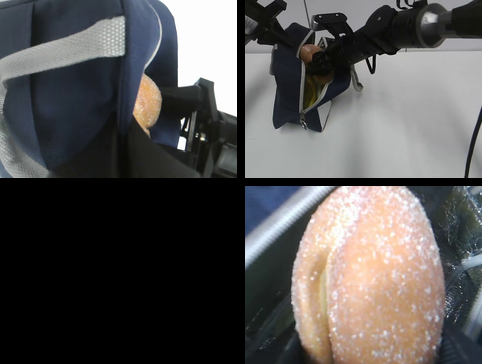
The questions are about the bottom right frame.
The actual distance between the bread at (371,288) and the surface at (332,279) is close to 0.013 m.
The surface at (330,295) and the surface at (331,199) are 0.031 m apart.
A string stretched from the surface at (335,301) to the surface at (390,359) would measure 0.023 m.
